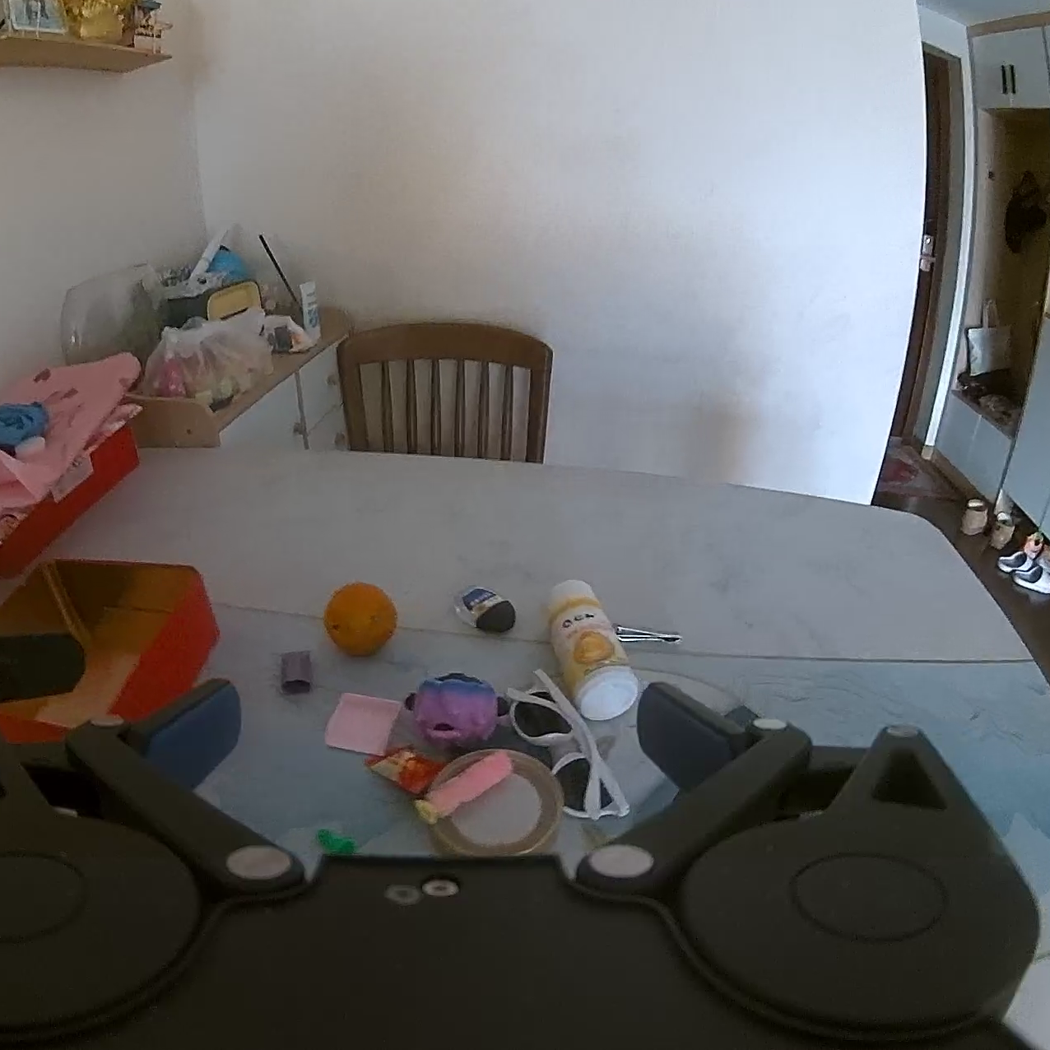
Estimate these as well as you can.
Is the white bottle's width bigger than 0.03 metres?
Yes.

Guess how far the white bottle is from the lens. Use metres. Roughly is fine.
0.38

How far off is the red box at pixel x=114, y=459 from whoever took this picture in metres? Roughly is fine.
0.72

